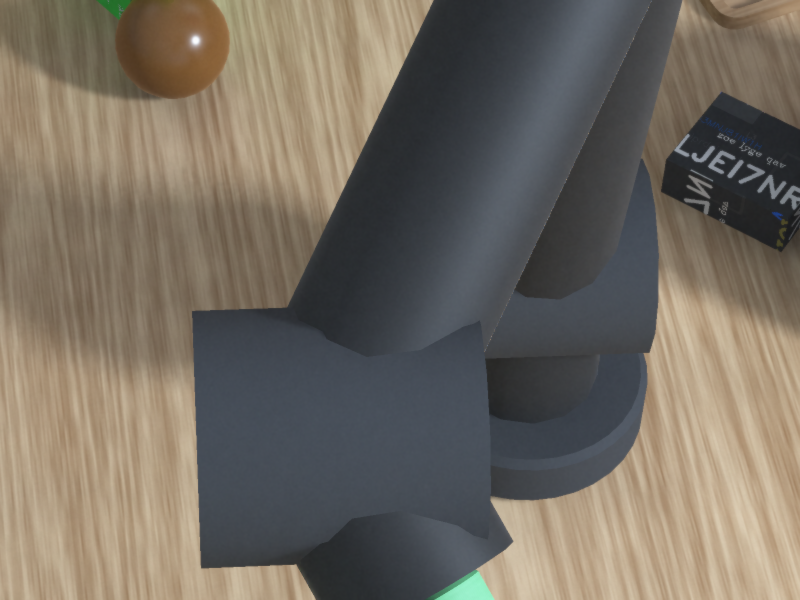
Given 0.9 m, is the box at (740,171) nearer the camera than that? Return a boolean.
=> false
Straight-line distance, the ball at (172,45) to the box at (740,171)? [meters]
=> 0.33 m
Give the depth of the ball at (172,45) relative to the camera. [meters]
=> 1.62 m
